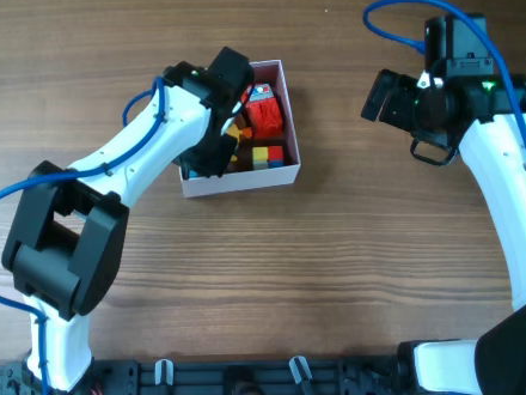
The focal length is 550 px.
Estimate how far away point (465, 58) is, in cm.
57.3
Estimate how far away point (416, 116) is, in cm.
65.8
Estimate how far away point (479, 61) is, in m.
0.57
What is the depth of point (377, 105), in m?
0.73
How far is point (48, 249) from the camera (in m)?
0.50
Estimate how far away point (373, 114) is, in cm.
72.8
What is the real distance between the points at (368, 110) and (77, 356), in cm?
48.3
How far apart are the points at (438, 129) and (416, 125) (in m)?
0.05
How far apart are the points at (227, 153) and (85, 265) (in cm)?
35.7
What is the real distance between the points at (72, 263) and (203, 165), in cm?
33.4
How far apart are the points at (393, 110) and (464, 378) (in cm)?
32.6
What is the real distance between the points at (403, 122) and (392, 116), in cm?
1.6
